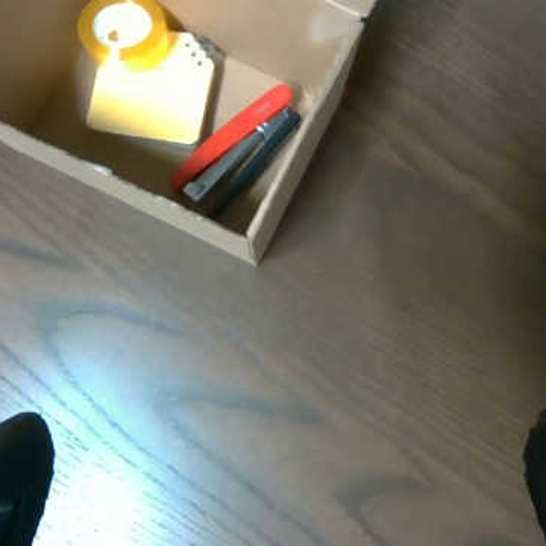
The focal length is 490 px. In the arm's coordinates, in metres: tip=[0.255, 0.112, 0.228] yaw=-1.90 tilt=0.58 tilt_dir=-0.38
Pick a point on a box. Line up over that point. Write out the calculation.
Box: at (3, 65)
Where the gripper would land: (273, 377)
Offset right in the image ≈ -0.164 m
Offset up in the image ≈ 0.185 m
Image right, in the arm's axes = (cos(yaw), sin(yaw)) = (cos(-1.90), sin(-1.90)) = (-0.323, -0.946)
Image up, in the arm's axes = (-sin(yaw), cos(yaw)) = (0.946, -0.323)
Move = offset right * image right + offset up * image up = -0.164 * (-0.323, -0.946) + 0.185 * (0.946, -0.323) = (0.228, 0.095) m
New position = tip + move = (0.255, 0.112) + (0.228, 0.095) = (0.483, 0.207) m
Length of the move = sqrt(0.228^2 + 0.095^2) = 0.247 m
Already lined up (within 0.02 m)? 0.247 >= 0.02, so no
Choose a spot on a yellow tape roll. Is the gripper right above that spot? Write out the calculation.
Yellow tape roll: at (125, 32)
Where the gripper would land: (273, 377)
Offset right in the image ≈ -0.104 m
Offset up in the image ≈ 0.230 m
Image right, in the arm's axes = (cos(yaw), sin(yaw)) = (cos(-1.90), sin(-1.90)) = (-0.323, -0.946)
Image up, in the arm's axes = (-sin(yaw), cos(yaw)) = (0.946, -0.323)
Move = offset right * image right + offset up * image up = -0.104 * (-0.323, -0.946) + 0.230 * (0.946, -0.323) = (0.251, 0.024) m
New position = tip + move = (0.255, 0.112) + (0.251, 0.024) = (0.506, 0.136) m
Length of the move = sqrt(0.251^2 + 0.024^2) = 0.252 m
Lined up (within 0.02 m)? 0.252 >= 0.02, so no
